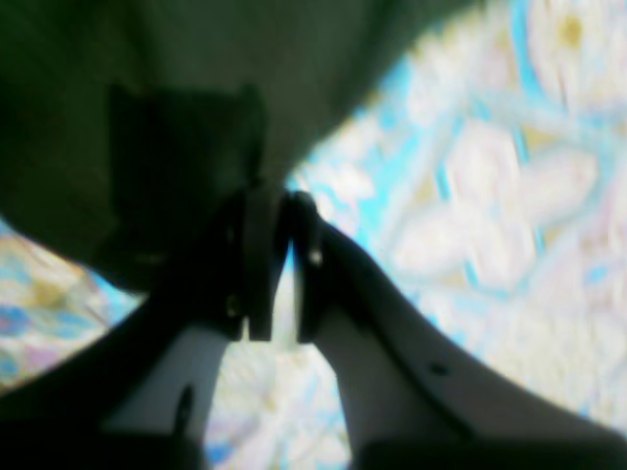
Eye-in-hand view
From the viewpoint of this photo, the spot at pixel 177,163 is 5 in away.
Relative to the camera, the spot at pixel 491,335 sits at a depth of 8 in.
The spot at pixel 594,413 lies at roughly 10 in from the camera.
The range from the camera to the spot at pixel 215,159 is 5 in.
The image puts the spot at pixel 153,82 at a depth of 4 in.
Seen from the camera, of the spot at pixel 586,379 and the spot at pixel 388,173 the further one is the spot at pixel 586,379.
